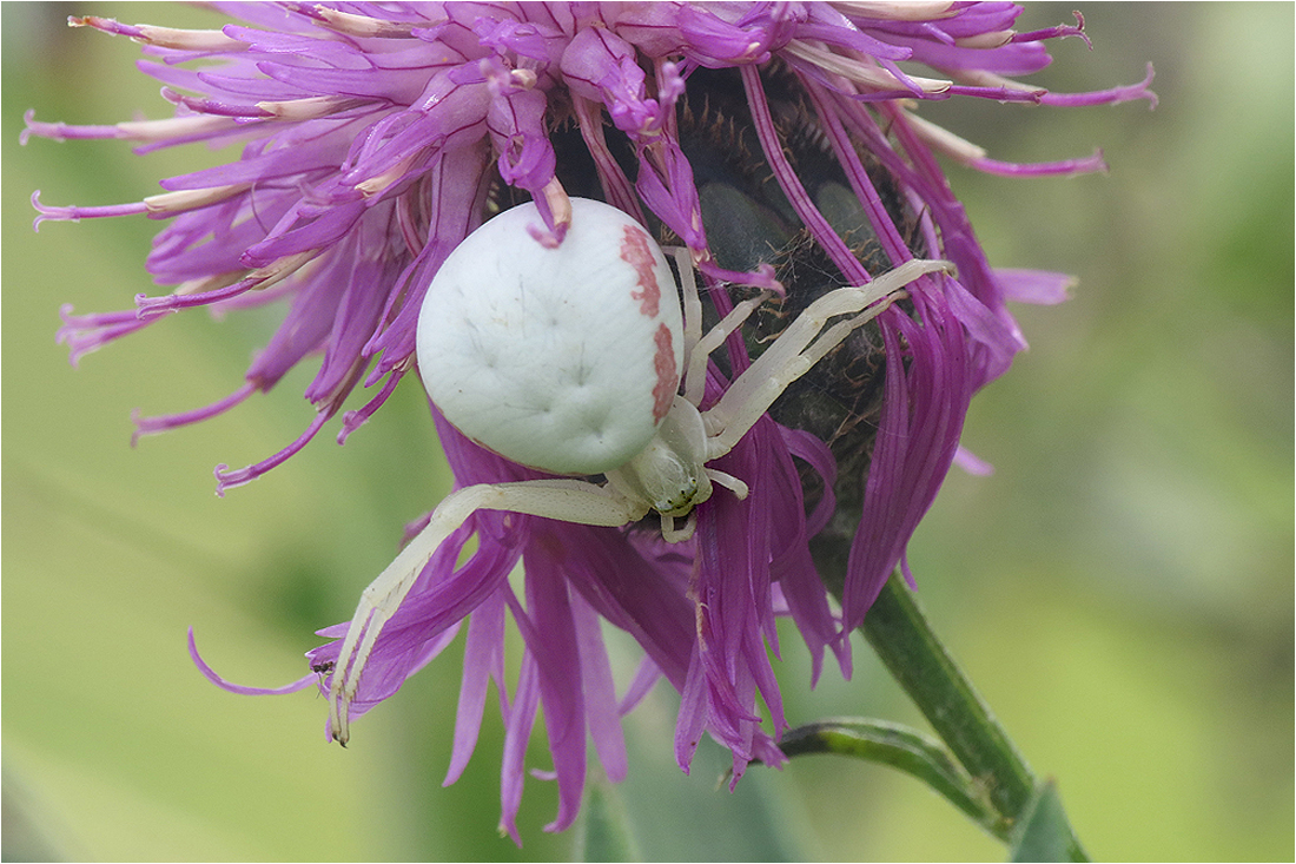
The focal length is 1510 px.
**Question:** Let me know the length of the white crab spider. Report lengths in cm.
**Answer:** 2.1

**Question:** What's the range from the camera to the white crab spider (cm)?
**Answer:** 4.2

